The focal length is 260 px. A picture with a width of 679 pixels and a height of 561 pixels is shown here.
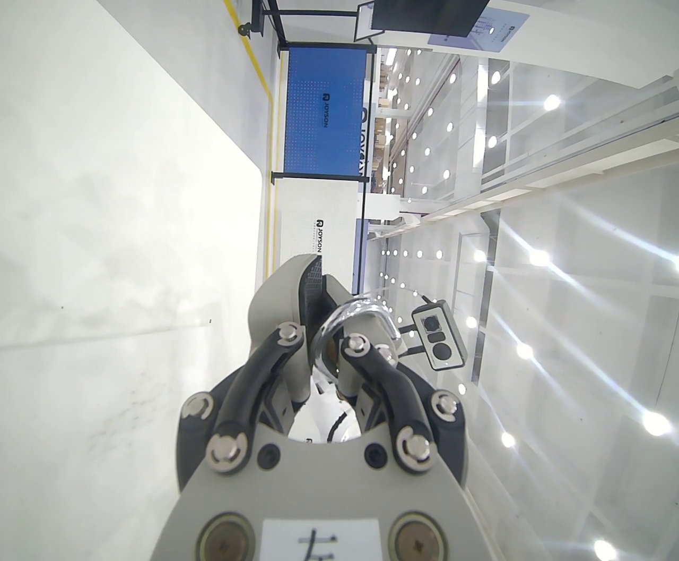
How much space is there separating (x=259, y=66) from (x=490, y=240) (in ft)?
18.884

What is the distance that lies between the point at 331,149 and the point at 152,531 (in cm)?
334.1

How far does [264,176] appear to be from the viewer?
2882 mm

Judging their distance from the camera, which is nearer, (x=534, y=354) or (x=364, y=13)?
(x=364, y=13)

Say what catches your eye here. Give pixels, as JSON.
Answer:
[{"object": "shackle", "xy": [354, 311]}]

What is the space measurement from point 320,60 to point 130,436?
3.758m

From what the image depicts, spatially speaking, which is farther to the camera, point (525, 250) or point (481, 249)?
point (481, 249)

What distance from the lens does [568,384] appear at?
4663mm

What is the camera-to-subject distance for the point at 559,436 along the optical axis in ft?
15.714

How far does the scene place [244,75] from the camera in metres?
2.011

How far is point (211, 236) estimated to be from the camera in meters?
0.401

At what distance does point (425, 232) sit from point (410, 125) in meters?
3.143

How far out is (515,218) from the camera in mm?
5316

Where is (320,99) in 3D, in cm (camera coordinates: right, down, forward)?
(-12.1, -215.0, 292.2)

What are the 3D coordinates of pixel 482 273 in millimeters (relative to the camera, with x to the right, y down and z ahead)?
(3703, -206, 6093)

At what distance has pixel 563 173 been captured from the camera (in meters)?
3.822

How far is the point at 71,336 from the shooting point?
7.34 inches

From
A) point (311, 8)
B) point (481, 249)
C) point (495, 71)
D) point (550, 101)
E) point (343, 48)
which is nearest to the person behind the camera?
point (311, 8)
